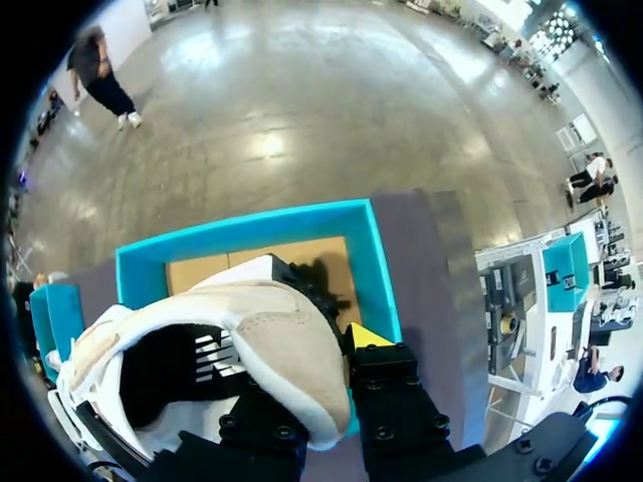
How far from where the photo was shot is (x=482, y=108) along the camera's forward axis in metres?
1.950

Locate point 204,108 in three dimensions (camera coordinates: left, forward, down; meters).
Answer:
(1.106, 1.240, -1.164)

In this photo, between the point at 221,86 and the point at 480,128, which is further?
the point at 480,128

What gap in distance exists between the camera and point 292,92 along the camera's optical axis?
1400 millimetres

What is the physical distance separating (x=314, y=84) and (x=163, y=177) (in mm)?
1456

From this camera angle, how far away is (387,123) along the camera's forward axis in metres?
1.489

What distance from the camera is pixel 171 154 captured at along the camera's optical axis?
112.2 cm

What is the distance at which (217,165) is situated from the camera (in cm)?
117.4

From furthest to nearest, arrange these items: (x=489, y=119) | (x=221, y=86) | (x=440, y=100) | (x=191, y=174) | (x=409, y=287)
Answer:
1. (x=489, y=119)
2. (x=440, y=100)
3. (x=221, y=86)
4. (x=191, y=174)
5. (x=409, y=287)

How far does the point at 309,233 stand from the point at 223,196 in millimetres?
1086

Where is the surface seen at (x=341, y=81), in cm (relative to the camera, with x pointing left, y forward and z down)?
(-4.9, 152.2, -153.0)

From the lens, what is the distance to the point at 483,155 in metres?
1.684

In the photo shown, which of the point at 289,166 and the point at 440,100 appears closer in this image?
the point at 289,166

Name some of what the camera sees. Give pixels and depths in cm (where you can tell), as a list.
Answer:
- open teal cardboard shoebox (252, 225): 23.9 cm
- beige-and-white suede sneaker (252, 340)

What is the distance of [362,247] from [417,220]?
19.3cm

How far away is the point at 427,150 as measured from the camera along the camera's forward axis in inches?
59.47

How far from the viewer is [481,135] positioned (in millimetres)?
1769

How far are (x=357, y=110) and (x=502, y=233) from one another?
1.697 metres
